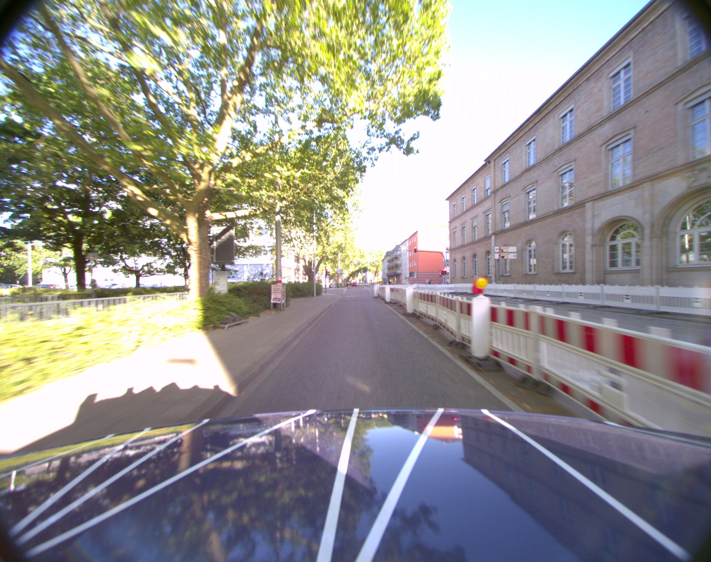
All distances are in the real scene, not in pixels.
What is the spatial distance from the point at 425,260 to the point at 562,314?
42957 millimetres

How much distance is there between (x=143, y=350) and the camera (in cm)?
511

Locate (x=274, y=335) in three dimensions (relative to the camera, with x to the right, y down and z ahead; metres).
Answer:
(-2.39, 1.51, 7.27)

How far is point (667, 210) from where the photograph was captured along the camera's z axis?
10.9 metres

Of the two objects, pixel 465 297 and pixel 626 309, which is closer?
pixel 626 309

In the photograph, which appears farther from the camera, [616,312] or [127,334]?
[616,312]

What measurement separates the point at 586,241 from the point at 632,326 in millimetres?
8296

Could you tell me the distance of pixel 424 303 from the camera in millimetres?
8789

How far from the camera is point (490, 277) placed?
2596 cm

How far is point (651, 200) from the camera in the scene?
37.5 ft

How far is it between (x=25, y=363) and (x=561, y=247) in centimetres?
2293

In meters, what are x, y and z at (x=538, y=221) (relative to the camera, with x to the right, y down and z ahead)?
(13.56, -4.69, 18.70)

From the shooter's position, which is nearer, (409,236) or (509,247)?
(509,247)

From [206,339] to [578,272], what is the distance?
19727 millimetres

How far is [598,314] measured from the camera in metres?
11.1

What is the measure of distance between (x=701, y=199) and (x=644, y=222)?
174cm

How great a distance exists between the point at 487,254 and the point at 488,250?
557 mm

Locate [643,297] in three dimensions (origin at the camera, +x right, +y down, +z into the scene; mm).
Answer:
(11507, 558, 10011)

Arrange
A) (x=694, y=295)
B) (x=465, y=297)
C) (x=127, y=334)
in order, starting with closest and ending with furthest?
(x=127, y=334) < (x=694, y=295) < (x=465, y=297)

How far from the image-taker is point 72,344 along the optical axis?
3.86m

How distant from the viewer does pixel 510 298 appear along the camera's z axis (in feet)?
65.8

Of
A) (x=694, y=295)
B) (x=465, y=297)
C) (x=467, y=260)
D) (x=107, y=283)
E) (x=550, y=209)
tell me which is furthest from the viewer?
(x=107, y=283)

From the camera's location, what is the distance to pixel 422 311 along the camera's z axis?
908 cm
